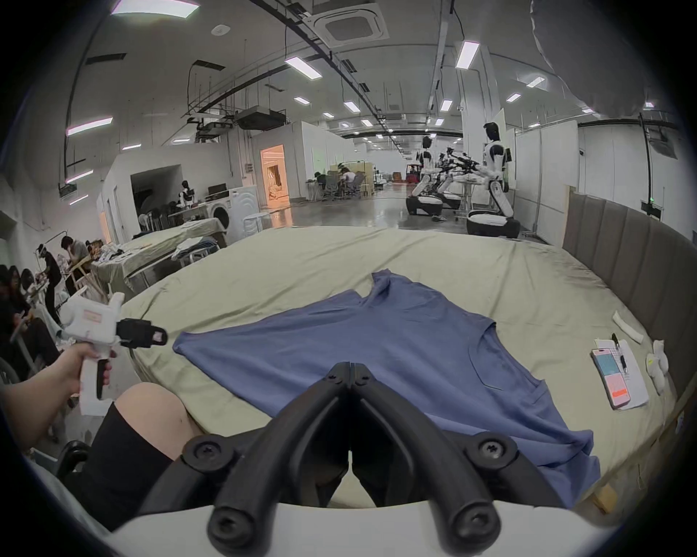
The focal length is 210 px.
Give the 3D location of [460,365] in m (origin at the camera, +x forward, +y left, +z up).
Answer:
(0.296, -0.190, -0.146)

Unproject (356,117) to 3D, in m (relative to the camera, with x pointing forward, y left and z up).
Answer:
(6.733, -0.320, 6.558)

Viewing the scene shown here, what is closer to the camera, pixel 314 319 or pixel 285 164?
pixel 314 319

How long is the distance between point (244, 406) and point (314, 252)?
0.671m

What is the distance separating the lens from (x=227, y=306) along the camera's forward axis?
50.8cm

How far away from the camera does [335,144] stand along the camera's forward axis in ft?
25.007

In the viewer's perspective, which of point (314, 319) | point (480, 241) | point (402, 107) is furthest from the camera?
point (402, 107)

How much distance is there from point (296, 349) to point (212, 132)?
8.748 meters

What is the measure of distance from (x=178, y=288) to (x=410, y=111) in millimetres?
9540

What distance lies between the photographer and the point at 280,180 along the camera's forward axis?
7478 millimetres

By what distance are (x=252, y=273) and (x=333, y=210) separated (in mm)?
4738

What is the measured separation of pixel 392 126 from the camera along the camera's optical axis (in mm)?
6999

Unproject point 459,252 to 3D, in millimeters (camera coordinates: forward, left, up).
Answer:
(758, -452, 104)

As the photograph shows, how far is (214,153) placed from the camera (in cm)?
570.5

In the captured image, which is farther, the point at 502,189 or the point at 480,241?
the point at 502,189

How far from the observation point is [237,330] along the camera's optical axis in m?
0.410

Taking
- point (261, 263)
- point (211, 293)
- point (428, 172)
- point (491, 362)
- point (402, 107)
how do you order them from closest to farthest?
point (491, 362), point (211, 293), point (261, 263), point (428, 172), point (402, 107)

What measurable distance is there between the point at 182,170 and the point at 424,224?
24.344 feet

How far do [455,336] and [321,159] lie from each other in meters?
8.836

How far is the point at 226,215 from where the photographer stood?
8.148 feet

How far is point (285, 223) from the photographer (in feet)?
14.422

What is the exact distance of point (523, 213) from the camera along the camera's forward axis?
2.783m

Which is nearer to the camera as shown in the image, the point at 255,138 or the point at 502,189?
the point at 502,189
